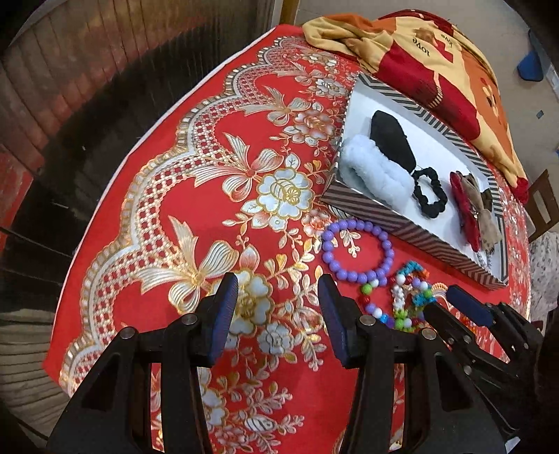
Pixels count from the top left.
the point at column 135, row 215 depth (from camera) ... 163 mm
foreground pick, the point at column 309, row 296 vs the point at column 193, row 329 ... The point at column 193, row 329
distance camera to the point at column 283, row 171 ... 198 mm
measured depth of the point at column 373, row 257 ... 183 mm
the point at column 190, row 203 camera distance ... 175 mm
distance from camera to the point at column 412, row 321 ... 157 mm
